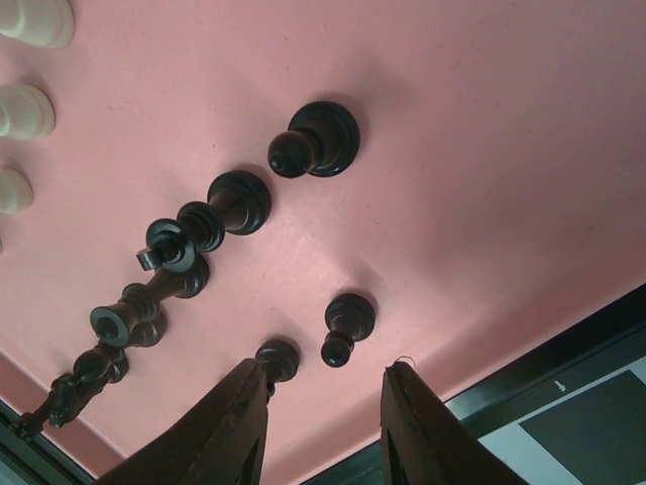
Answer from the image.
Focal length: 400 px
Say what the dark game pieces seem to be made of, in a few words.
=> Dark polished wood or plastic
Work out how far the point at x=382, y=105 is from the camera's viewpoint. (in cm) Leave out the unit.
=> 10.1
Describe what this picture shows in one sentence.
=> Several black chess pieces stand on a pink surface, with a few pale pieces partly visible at the left edge and the dark fingers of a gripper at the bottom.
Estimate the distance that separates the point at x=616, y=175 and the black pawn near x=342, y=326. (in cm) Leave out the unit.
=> 7.9
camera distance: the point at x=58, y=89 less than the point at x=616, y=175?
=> no
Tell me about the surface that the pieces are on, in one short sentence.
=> They are on a smooth, plain pink surface with a dark edge.
